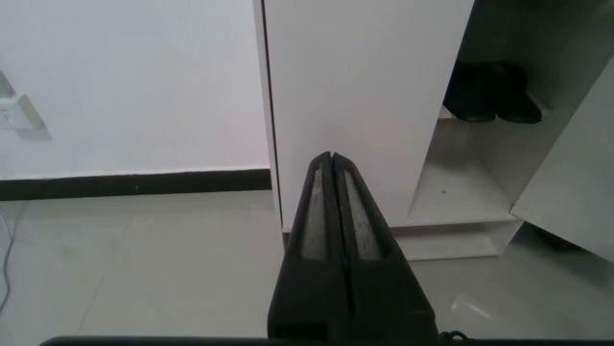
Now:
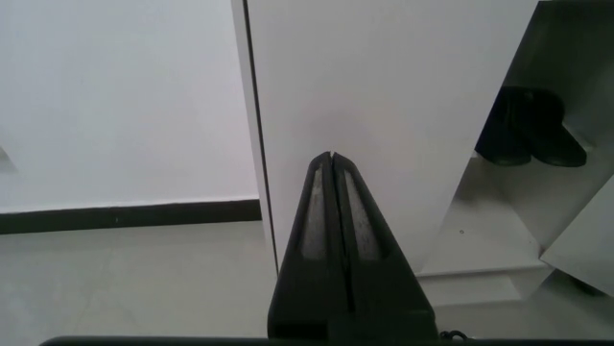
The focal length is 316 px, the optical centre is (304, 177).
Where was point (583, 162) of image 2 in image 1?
[539, 119]
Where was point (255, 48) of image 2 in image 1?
[272, 12]
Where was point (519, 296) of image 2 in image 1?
[495, 250]
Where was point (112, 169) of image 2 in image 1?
[135, 138]
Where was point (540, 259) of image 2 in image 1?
[510, 212]
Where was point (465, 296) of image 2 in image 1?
[448, 250]
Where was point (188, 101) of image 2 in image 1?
[205, 75]
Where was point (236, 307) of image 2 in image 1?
[245, 259]
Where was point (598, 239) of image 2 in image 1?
[553, 188]
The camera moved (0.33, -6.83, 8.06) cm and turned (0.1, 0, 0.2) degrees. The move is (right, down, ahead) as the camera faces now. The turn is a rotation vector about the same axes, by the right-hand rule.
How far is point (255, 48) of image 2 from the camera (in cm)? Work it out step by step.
Match in image 1: (272, 12)
Lens distortion: small
Corrected for the turn = (272, 12) rotated by (-0.1, 0, -0.2) degrees = (271, 13)
Shift in y = 13 - 48 = -35 px
Pixels from centre = 13 - 177 = -164 px
Depth = (focal length * move down - pixels from centre * move ahead) / shift = (316 * (-6.83) - (-164) * 8.06) / (-35) = (-2158.28 - (-1321.84)) / (-35) = -836.44 / (-35) = 23.9 cm
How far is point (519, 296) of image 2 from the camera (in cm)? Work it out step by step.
Match in image 1: (495, 250)
Lens distortion: small
Corrected for the turn = (495, 250) rotated by (-0.1, 0, -0.2) degrees = (495, 250)
Shift in y = 250 - 296 = -46 px
Pixels from centre = 250 - 177 = 73 px
Depth = (focal length * move down - pixels from centre * move ahead) / shift = (316 * (-6.83) - 73 * 8.06) / (-46) = (-2158.28 - 588.38) / (-46) = -2746.66 / (-46) = 59.7 cm
